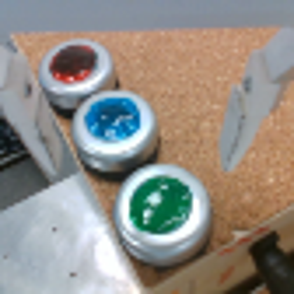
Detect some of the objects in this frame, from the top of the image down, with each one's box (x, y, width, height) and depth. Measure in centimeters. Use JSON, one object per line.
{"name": "red push button", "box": [49, 46, 49, 38], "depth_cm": 31.8}
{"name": "blue push button", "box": [84, 98, 56, 46], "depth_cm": 27.8}
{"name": "green push button", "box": [130, 175, 62, 59], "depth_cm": 24.1}
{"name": "black plastic part", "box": [248, 231, 46, 63], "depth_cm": 31.2}

